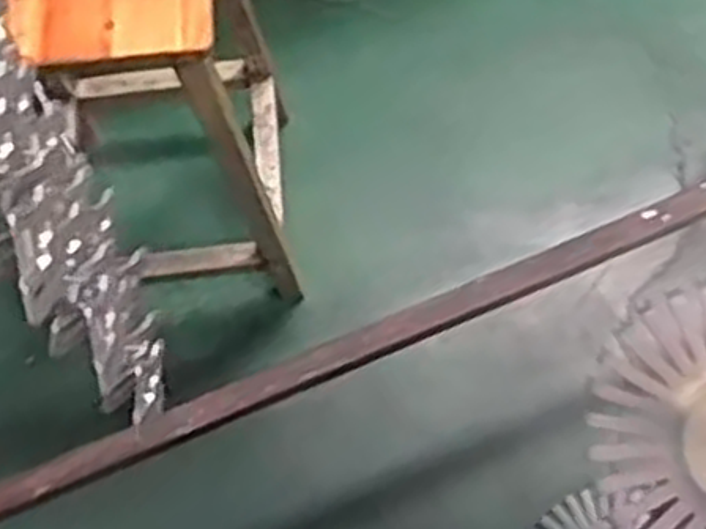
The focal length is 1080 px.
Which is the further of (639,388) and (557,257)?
(557,257)

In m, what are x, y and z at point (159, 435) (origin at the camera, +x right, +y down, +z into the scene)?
(-0.191, 0.168, 1.088)

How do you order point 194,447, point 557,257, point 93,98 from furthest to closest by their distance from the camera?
point 93,98 > point 194,447 > point 557,257

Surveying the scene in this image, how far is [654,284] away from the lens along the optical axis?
145.1cm

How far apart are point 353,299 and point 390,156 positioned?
0.746 feet

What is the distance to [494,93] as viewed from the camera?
1.561 m

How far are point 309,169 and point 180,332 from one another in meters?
0.339

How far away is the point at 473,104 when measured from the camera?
1.568 meters

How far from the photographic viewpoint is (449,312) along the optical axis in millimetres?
1158

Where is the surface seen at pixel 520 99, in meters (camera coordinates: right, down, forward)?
(0.244, -0.239, 1.559)

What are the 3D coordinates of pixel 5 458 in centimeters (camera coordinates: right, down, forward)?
(-45.5, 25.4, 144.6)

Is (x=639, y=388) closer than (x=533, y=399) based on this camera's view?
Yes

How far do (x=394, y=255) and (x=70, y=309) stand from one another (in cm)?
107.9

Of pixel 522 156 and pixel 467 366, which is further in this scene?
pixel 522 156

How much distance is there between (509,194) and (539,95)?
0.494ft

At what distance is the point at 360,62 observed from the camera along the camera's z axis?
1629mm

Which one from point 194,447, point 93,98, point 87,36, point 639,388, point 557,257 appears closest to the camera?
point 639,388

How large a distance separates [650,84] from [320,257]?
21.20 inches

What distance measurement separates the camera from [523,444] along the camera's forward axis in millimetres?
1302

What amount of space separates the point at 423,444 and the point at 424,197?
1.310ft

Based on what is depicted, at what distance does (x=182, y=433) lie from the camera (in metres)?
1.095

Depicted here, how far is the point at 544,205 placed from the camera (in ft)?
5.068

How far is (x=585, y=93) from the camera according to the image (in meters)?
1.554
